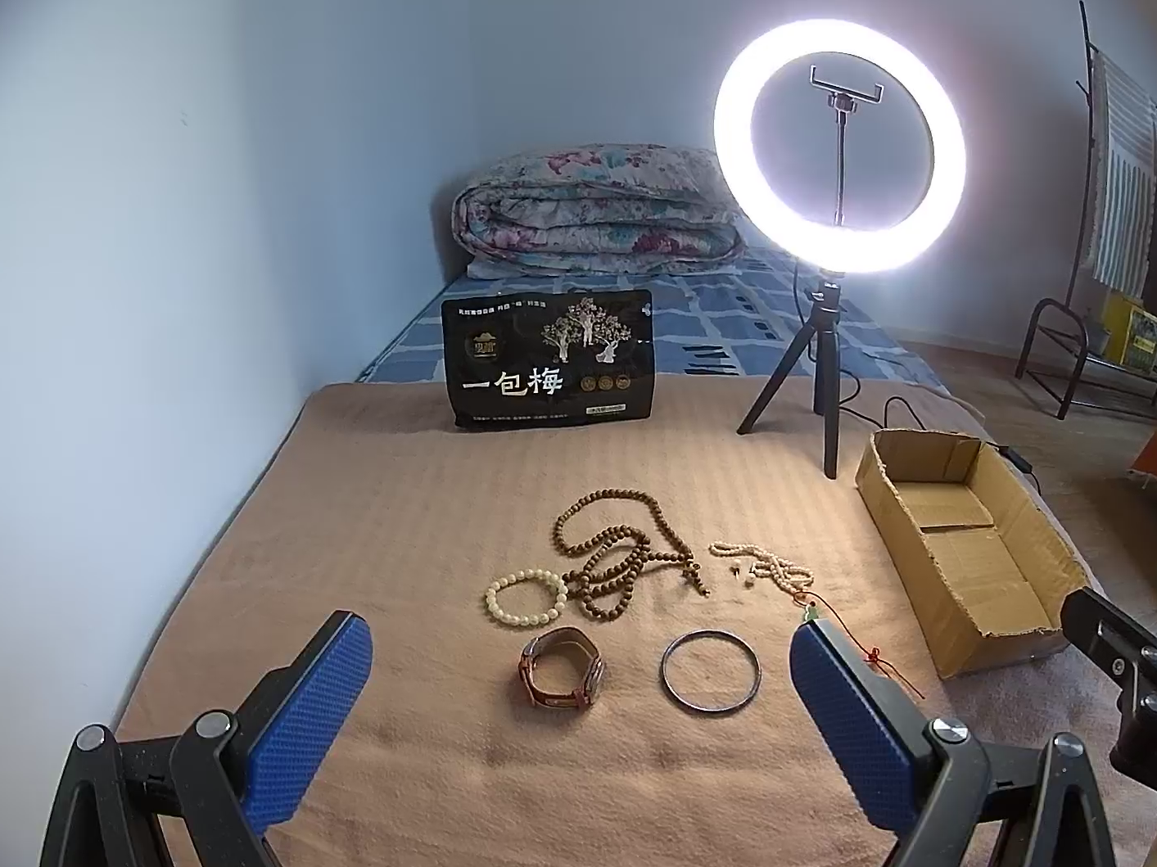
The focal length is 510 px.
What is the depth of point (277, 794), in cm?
6.2
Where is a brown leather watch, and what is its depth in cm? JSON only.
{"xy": [566, 637], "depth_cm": 35.0}
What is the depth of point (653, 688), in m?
0.322
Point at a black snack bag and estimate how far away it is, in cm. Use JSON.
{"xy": [530, 359], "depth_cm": 55.6}
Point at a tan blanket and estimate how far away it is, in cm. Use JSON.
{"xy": [707, 847], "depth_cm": 22.7}
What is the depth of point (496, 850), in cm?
23.4
